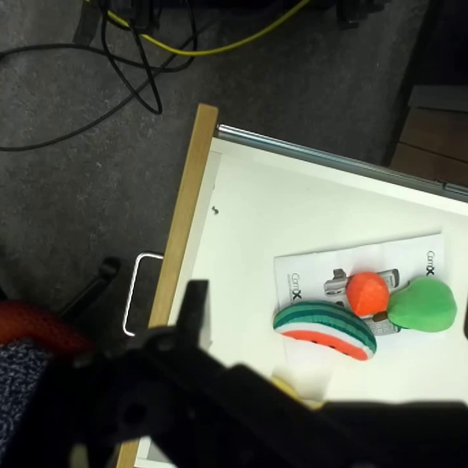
- If a marble started at the green plush pear and rolled straight toward the right edge of the photo, would it cross the photo's centre line?
- No
- If you had to point to where the green plush pear is, would you point left or right of centre?
- Right
